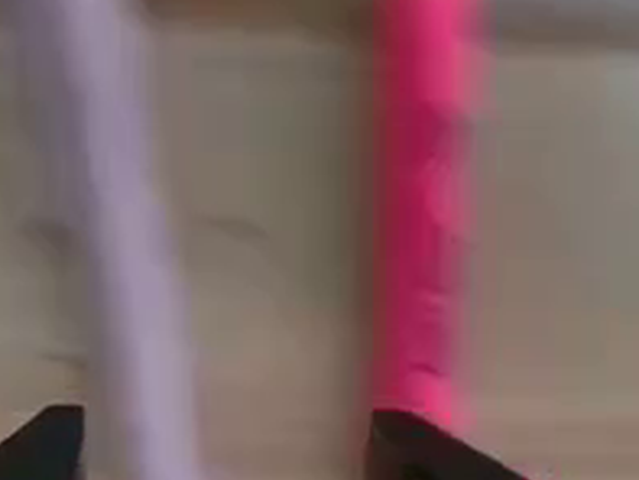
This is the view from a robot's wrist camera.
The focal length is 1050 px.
> does the spot at pixel (270, 27) sit closer to the lens than the spot at pixel (562, 432) does
yep
> So how far away from us is the spot at pixel (527, 34) in this picture in mm? Leave out the unit.
127
> Check: the spot at pixel (280, 432) nearer than 300mm to camera?
yep
